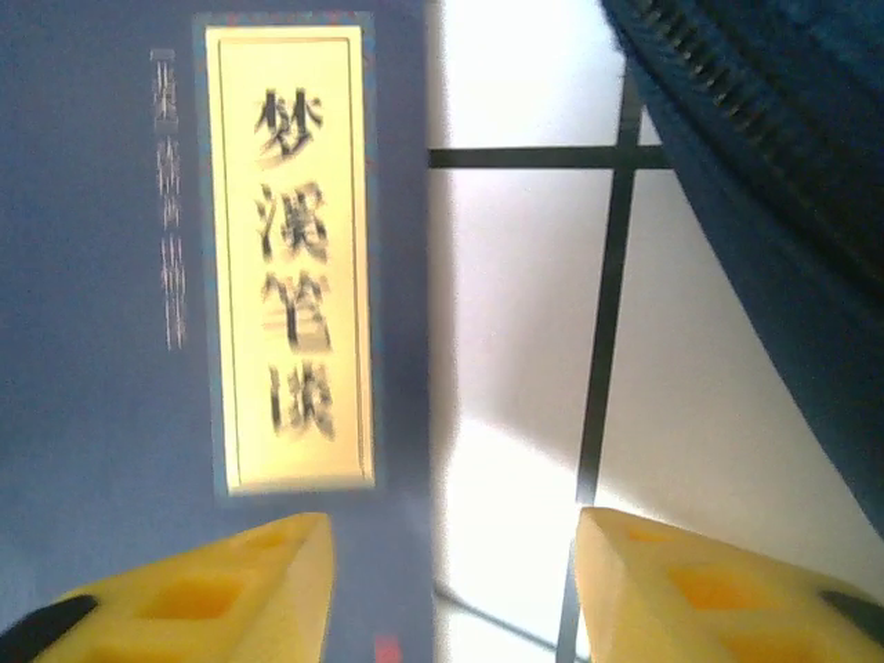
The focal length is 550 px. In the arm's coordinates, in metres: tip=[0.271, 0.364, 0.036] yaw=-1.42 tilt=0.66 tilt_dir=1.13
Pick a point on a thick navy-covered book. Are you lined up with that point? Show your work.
Thick navy-covered book: pixel (152, 286)
Spot straight below the gripper: (522, 485)
Offset right in the picture ≈ -0.073 m
Offset up in the picture ≈ 0.044 m
Picture right, in the arm's axes = (cos(yaw), sin(yaw)) = (cos(-1.42), sin(-1.42)) = (0.150, -0.989)
Picture up, in the arm's axes = (-sin(yaw), cos(yaw)) = (0.989, 0.150)
Move = offset right * picture right + offset up * picture up = -0.073 * (0.150, -0.989) + 0.044 * (0.989, 0.150) = (0.033, 0.079) m
Target = tip + move = (0.271, 0.364) + (0.033, 0.079) = (0.304, 0.443) m
Length of the move = sqrt(0.033^2 + 0.079^2) = 0.086 m
Lined up (within 0.02 m)? 0.086 >= 0.02, so no
